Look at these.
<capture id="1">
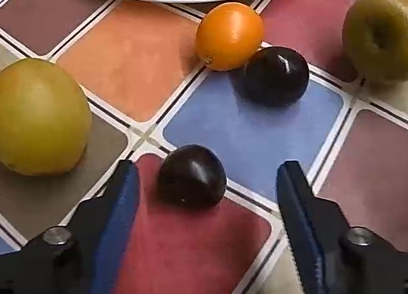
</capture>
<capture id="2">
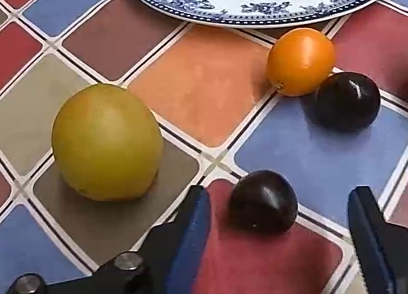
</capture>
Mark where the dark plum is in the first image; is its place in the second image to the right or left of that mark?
Right
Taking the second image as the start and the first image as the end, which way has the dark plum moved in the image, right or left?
Left
